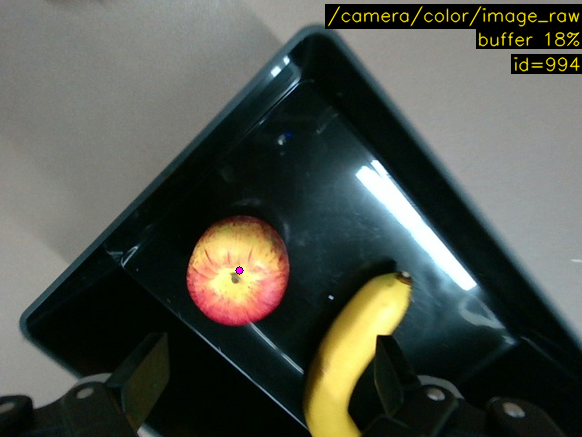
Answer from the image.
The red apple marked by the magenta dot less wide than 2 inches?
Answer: no
